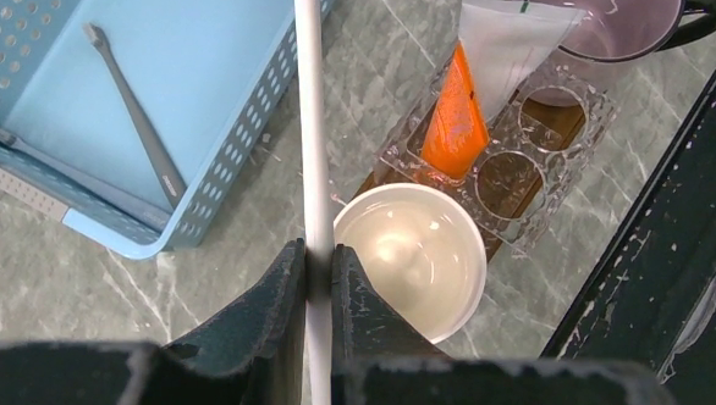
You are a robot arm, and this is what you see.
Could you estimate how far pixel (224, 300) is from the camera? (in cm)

38.6 cm

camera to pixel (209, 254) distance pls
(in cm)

39.2 cm

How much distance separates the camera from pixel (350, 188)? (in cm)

39.7 cm

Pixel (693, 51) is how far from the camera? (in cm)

40.7 cm

